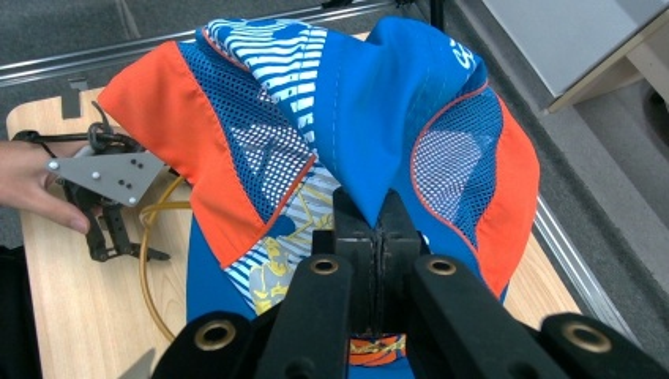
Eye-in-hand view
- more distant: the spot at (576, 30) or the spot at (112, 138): The spot at (576, 30)
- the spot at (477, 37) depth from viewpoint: 154 cm
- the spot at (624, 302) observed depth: 114 cm
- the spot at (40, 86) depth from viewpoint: 114 cm
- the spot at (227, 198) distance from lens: 14 cm
